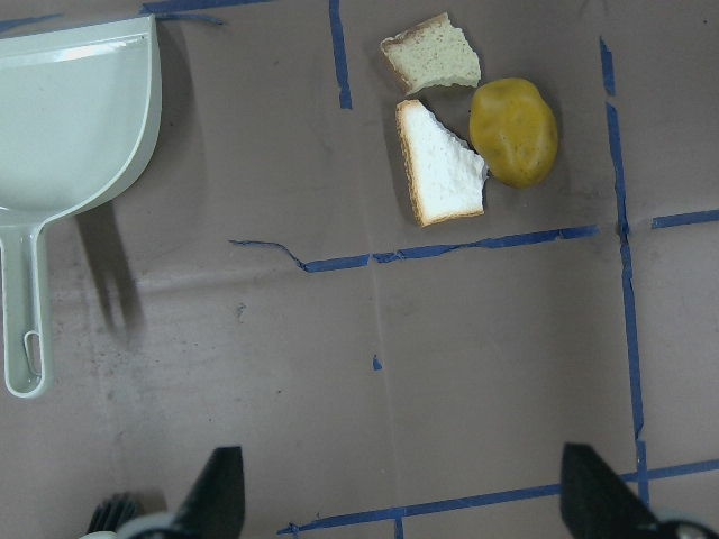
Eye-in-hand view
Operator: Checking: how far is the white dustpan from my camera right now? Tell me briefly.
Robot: The white dustpan sits about 17.6 inches away.
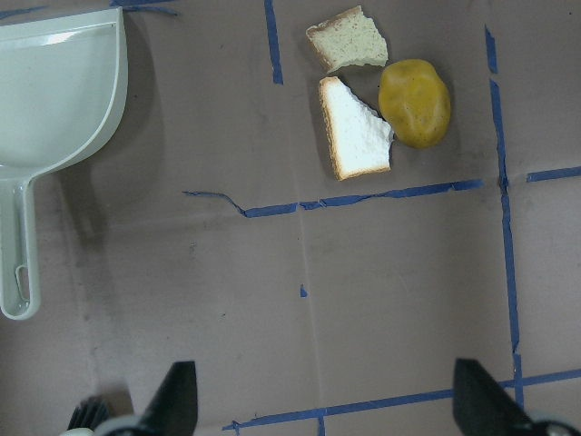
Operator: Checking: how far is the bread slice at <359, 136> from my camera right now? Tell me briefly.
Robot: The bread slice at <359, 136> sits about 17.7 inches away.
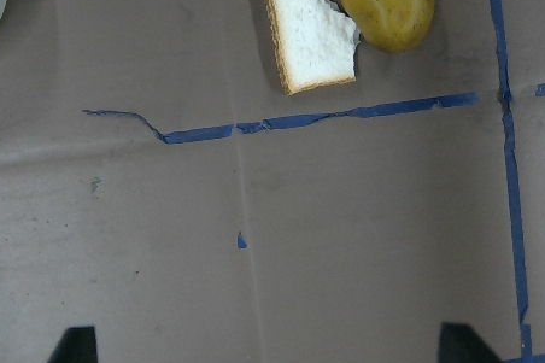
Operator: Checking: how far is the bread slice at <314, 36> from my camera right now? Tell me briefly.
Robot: The bread slice at <314, 36> sits about 17.9 inches away.
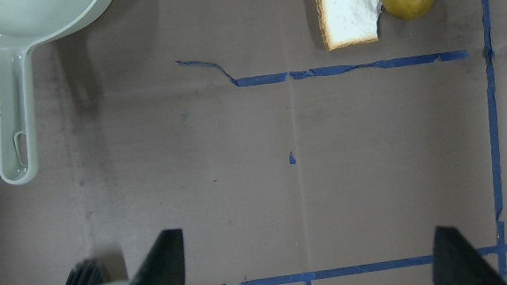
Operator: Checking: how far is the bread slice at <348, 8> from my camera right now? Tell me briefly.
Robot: The bread slice at <348, 8> sits about 17.6 inches away.
